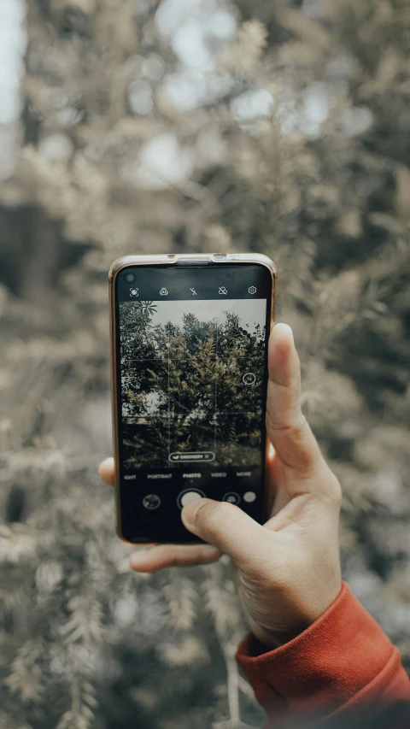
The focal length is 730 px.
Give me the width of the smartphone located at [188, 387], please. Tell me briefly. roughly 81 millimeters
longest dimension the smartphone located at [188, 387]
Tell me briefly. Around 152 millimeters long.
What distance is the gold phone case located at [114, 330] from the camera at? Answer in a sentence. I'd estimate 379 millimeters.
